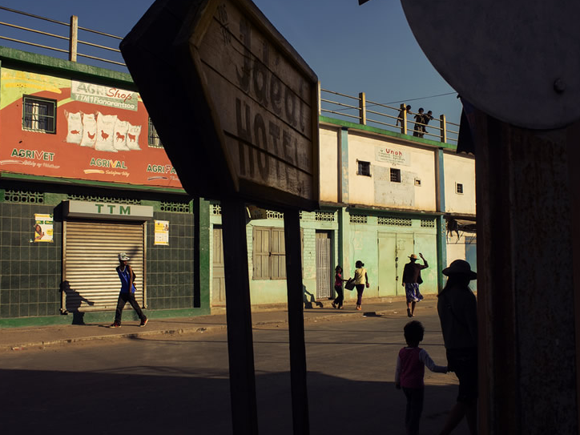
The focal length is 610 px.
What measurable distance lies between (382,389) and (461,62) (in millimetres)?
6235

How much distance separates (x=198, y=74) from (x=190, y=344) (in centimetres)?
1074

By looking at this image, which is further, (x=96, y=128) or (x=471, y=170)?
(x=471, y=170)

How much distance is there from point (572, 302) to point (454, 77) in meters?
0.77

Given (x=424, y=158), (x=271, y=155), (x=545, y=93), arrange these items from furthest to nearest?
(x=424, y=158) → (x=271, y=155) → (x=545, y=93)

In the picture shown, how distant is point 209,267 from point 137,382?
1058 cm

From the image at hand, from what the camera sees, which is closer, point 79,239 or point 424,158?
point 79,239

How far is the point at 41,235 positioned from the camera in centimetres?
1522

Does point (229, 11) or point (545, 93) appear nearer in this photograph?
point (545, 93)

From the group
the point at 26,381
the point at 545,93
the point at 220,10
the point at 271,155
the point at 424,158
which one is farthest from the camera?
the point at 424,158

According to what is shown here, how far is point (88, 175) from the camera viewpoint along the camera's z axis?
16.0 metres

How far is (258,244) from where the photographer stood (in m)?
20.4

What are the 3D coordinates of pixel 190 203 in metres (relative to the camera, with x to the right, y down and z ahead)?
(-3.01, -0.41, 18.35)

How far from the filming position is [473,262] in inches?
1153

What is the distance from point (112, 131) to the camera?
1660 centimetres

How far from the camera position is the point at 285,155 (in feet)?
9.83

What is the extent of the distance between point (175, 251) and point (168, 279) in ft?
2.76

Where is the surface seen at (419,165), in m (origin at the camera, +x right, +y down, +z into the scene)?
(5.62, -2.26, 26.70)

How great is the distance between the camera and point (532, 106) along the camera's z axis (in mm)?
1720

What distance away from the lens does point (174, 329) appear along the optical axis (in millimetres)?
14018

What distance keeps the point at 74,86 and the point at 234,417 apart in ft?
50.5

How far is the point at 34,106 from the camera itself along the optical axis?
50.9 ft

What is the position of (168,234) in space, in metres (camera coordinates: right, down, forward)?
(-3.52, 0.49, 17.65)
